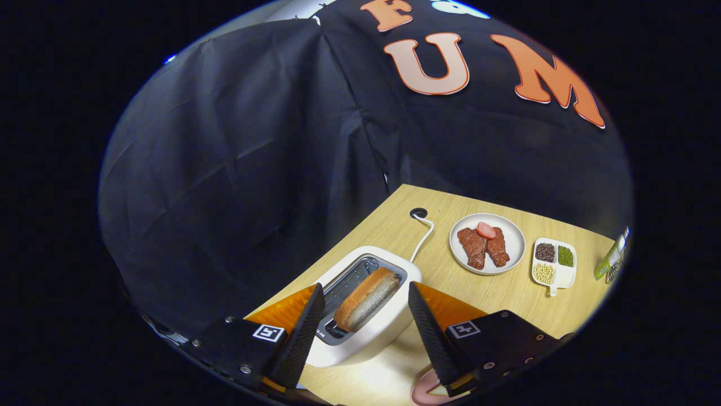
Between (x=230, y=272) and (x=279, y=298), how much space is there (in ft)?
1.382

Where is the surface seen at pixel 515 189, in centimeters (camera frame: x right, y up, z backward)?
(52.2, 8.2, -48.2)

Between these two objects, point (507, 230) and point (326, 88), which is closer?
point (507, 230)

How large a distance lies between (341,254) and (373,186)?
60.0cm

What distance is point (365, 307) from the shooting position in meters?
0.159

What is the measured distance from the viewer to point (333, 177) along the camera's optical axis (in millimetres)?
879

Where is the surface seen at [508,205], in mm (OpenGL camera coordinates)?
(534, 20, -534)

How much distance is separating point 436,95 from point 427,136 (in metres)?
0.213

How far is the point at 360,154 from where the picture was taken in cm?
89.0

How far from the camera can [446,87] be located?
0.441 metres

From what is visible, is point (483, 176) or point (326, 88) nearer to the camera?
point (483, 176)

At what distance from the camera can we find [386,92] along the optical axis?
647 millimetres

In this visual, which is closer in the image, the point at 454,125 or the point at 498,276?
the point at 498,276

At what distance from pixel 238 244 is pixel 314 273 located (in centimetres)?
41.8

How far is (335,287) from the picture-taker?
0.218m

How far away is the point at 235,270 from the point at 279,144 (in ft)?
2.092

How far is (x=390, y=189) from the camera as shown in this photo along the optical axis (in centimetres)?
102.9

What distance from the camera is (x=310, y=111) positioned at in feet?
2.179

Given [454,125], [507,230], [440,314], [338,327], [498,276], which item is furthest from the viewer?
[454,125]

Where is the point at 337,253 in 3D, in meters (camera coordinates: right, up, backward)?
(-0.077, -0.135, -0.488)

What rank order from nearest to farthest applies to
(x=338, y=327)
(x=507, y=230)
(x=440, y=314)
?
(x=440, y=314), (x=338, y=327), (x=507, y=230)

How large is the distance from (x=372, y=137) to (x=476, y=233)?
712 mm

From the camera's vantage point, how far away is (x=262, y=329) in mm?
61
